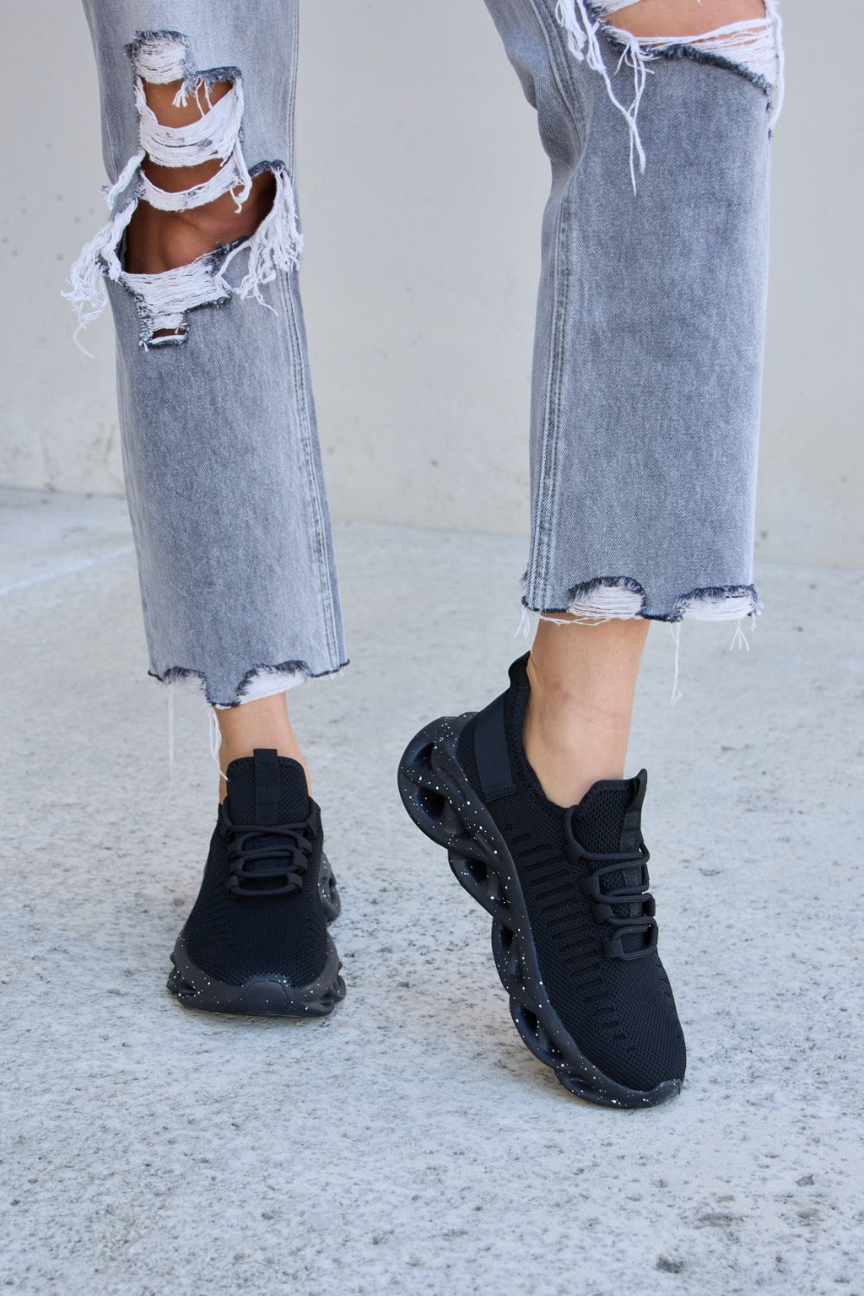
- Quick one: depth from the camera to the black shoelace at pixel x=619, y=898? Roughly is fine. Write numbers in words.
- One hundred ten centimetres
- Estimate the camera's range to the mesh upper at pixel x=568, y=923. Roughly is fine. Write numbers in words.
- One hundred ten centimetres
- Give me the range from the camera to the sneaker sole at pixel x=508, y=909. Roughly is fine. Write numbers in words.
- One hundred twelve centimetres
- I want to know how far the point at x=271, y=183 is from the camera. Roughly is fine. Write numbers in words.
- One hundred eighteen centimetres
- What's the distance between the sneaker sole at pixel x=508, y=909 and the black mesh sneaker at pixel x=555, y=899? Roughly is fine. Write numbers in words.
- Three centimetres
